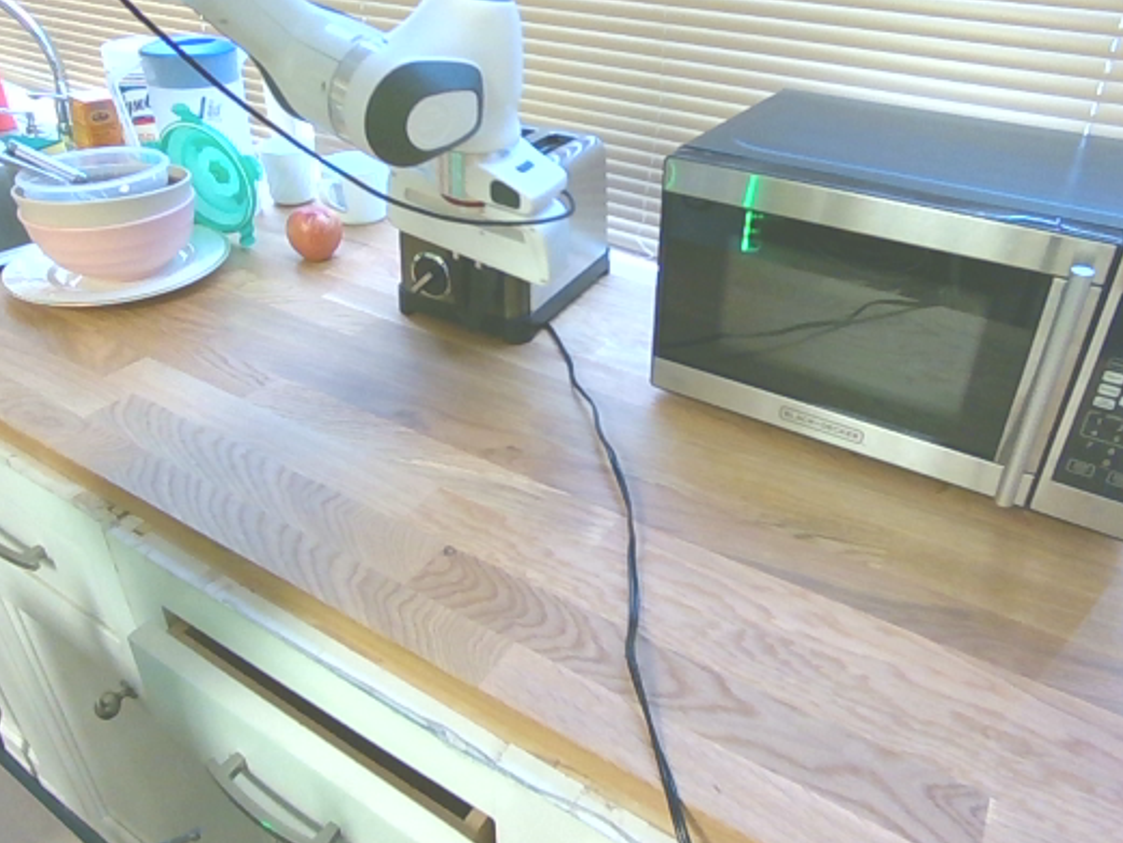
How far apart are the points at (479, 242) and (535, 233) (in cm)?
7.7
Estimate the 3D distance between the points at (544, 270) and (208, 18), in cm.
33.4
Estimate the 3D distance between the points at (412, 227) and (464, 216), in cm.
7.1
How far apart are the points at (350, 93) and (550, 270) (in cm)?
23.4
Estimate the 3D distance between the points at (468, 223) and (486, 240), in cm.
2.3
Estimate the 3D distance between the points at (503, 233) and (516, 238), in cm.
1.4
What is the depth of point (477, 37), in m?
0.67
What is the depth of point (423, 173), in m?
0.81
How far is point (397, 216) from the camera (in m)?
0.85
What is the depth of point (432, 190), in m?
0.81
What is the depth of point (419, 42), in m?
0.65
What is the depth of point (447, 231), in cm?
82.6
